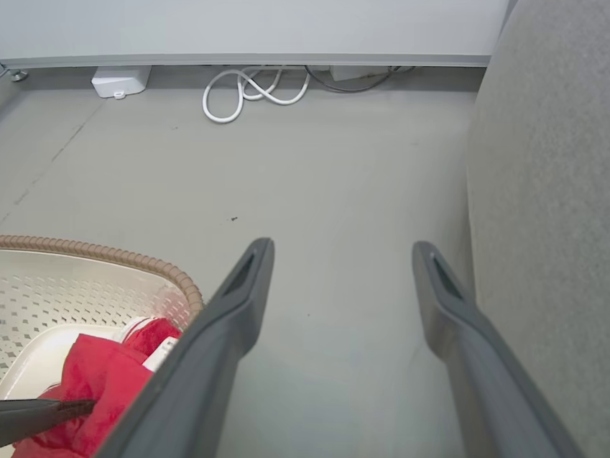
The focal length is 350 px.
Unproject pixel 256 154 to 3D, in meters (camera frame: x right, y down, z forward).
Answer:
(-0.079, -0.121, 0.585)

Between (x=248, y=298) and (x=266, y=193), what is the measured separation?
45.7 centimetres

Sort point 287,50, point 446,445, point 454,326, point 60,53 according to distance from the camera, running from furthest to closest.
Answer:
point 60,53 → point 287,50 → point 446,445 → point 454,326

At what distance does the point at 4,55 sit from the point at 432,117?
81.6 cm

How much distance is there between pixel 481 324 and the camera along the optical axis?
0.070 meters

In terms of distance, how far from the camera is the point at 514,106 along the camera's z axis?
9.11 inches

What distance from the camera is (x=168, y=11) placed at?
0.588 metres

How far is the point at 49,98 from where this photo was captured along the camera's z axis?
75.9 centimetres

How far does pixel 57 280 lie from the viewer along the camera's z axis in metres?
0.348

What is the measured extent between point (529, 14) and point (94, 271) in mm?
403

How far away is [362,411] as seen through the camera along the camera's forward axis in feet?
1.137

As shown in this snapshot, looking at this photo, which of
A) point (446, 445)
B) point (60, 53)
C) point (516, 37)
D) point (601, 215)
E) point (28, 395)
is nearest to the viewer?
point (601, 215)

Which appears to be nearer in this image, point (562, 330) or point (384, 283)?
point (562, 330)

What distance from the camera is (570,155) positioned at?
0.155 meters

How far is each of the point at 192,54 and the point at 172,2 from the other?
0.085 metres

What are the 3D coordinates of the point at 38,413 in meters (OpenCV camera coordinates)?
(-0.190, 0.131, 0.262)

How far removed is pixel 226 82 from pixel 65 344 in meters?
0.530

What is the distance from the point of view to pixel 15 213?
57.2 centimetres

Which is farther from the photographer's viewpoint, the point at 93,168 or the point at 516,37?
the point at 93,168

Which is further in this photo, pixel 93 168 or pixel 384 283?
pixel 93 168

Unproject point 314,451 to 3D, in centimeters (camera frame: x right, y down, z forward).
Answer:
(0.8, 21.3, 33.2)

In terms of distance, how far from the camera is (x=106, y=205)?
0.559m

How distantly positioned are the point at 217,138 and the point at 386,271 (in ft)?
1.233
